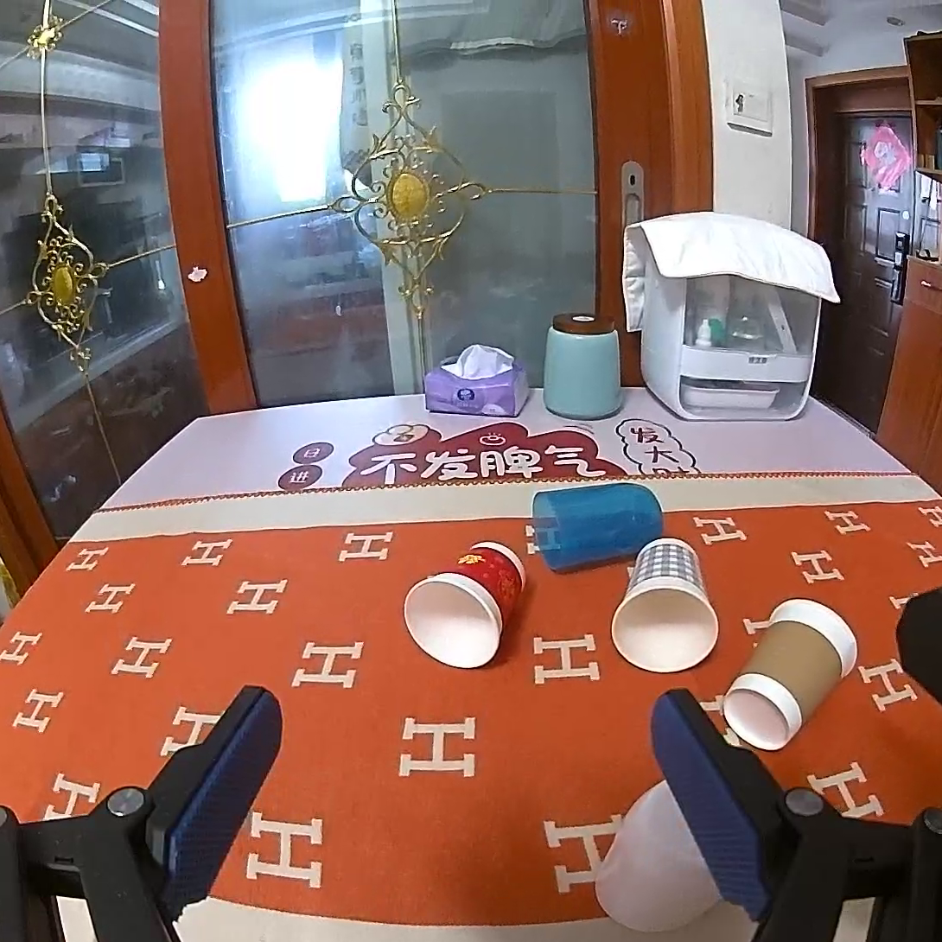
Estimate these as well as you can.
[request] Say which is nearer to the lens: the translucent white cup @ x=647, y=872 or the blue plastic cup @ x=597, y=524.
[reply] translucent white cup
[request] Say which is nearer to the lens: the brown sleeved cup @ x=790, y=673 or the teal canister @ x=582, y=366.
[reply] brown sleeved cup
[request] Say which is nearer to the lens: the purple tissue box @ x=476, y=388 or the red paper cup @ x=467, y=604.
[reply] red paper cup
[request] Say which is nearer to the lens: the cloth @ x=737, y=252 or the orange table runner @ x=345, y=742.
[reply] orange table runner
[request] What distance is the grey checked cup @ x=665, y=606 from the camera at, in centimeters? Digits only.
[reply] 34.3
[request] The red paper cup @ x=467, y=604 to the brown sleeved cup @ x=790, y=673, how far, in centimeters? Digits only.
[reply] 21.8
